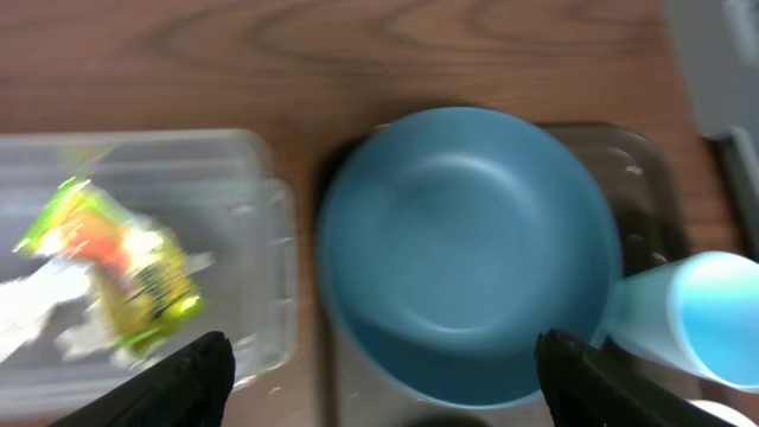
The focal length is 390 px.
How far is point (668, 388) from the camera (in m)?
0.289
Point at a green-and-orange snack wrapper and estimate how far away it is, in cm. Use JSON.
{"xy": [85, 229], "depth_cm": 24.0}
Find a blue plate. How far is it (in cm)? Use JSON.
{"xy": [470, 255], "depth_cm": 30.3}
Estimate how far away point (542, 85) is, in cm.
35.0
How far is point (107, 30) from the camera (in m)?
0.335
